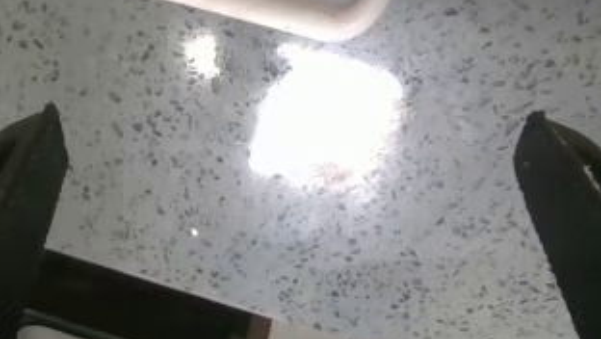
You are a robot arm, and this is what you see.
distance the surface at x=247, y=203 and the surface at x=574, y=276
(in cm) A rough figure will do. Tell me briefly.
Around 16 centimetres.

Which one is closer up, the surface at x=374, y=220 or the surface at x=574, y=276? Tell me briefly.
Should be the surface at x=574, y=276.

The surface at x=74, y=54: less than 29 centimetres from camera?
yes

Give me the difference in range between the surface at x=247, y=203 and the surface at x=584, y=22, the first being farther. (in cm) A rough figure will do. Tell me briefly.
by 4 centimetres

Is the surface at x=403, y=174 more distant from the camera than 13 centimetres?
yes

What's the spatial distance between the surface at x=74, y=54 and the surface at x=584, y=22? (in cm) A rough figure will do. Tell me briefly.
18 centimetres or so.

